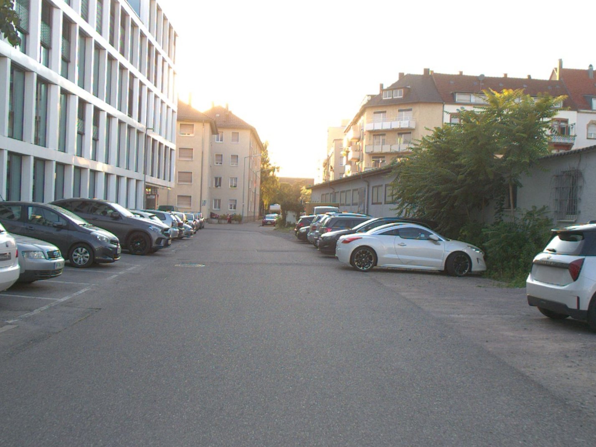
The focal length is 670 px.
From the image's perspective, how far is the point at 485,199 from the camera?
22.1 metres

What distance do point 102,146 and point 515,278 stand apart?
94.5 feet

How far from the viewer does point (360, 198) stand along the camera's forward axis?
141 ft

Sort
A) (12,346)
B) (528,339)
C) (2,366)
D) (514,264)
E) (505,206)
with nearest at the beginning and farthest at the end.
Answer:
(2,366) → (12,346) → (528,339) → (514,264) → (505,206)

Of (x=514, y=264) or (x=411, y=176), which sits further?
(x=411, y=176)

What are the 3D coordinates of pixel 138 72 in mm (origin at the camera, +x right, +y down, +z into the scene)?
(-11294, -10220, 47528)

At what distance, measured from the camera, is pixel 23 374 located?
626cm

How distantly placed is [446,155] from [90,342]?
1678 centimetres

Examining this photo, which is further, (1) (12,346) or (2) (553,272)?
(2) (553,272)

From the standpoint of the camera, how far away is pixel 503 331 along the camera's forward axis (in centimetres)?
895

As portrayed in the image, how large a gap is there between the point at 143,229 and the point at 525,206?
12.4 m

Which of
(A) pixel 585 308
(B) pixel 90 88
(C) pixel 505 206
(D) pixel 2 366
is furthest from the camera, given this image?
(B) pixel 90 88

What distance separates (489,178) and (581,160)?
4422 mm

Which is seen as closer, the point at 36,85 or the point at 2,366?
the point at 2,366

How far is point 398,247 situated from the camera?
735 inches

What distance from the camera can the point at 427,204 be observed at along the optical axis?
2428cm

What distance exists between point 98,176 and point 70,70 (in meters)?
7.27

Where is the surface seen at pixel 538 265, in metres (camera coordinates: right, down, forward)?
(3.66, 0.61, 10.32)

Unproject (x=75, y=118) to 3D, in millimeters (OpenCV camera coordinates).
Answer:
(-11353, -5133, 34224)

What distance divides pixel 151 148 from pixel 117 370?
48.0 metres

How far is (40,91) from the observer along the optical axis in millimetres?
30301

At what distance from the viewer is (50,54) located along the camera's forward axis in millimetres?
31263

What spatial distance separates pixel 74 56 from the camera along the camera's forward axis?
111 feet
